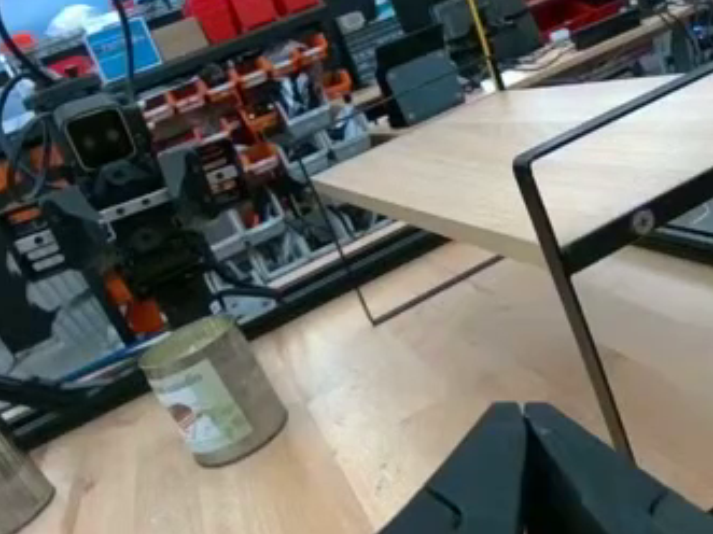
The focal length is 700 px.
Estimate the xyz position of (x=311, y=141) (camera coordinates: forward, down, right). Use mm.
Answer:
(2435, -426, -144)

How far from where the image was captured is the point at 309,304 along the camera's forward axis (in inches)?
30.54

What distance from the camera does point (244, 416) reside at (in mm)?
519

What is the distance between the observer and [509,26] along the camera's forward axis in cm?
330.6

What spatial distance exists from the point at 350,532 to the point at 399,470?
2.05 inches

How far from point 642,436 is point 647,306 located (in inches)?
5.76

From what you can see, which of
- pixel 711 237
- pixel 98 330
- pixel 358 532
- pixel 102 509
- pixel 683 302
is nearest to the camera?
pixel 358 532

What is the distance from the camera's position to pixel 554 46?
9.645ft

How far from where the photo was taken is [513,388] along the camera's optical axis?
45.0 cm

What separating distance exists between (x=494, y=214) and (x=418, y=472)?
181mm

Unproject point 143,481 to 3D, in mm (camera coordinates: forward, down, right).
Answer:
(555, 168, -164)

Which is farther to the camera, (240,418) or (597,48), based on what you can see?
(597,48)

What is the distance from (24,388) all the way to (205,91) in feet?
5.99

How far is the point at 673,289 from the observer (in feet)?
1.57

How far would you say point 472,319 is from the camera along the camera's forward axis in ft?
1.89

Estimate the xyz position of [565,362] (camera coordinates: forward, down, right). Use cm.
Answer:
(45.3, 6.5, 14.2)

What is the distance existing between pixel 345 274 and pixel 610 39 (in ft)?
7.14

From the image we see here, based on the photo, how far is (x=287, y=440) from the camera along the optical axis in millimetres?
517

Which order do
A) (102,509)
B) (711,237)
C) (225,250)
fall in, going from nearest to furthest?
(711,237) < (102,509) < (225,250)

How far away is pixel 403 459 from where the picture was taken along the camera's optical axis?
1.411 ft

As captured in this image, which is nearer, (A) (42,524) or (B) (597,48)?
(A) (42,524)

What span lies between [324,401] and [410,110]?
203.0 cm

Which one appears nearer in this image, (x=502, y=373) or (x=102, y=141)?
(x=502, y=373)
